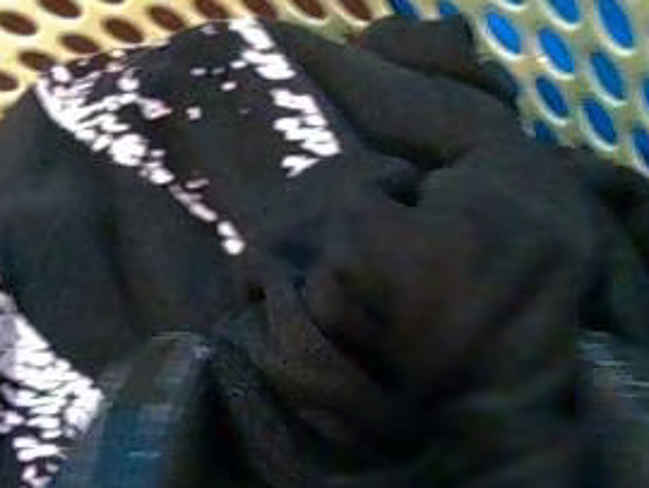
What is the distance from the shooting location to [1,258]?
0.133 m

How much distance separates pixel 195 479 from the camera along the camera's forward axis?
0.092 meters

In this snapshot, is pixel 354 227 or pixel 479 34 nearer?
pixel 354 227

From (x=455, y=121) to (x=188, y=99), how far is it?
4.0 centimetres

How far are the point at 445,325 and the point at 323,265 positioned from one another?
0.014m

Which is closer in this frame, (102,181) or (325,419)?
(325,419)

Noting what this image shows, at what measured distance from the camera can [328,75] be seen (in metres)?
0.142

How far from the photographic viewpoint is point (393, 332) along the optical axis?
100mm

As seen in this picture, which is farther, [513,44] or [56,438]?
[513,44]

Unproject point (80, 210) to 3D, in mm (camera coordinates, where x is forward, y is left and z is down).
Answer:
(138, 35, -5)

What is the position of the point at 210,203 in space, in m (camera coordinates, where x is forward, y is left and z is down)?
(0.137, 0.016, -0.006)

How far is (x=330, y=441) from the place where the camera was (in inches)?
4.06

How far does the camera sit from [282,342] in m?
0.103

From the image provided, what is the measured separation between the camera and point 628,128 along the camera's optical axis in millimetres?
162

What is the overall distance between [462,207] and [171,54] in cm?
6.6

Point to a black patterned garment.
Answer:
(260, 270)

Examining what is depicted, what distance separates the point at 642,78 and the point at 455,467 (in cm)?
7.5

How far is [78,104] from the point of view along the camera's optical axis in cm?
14.9
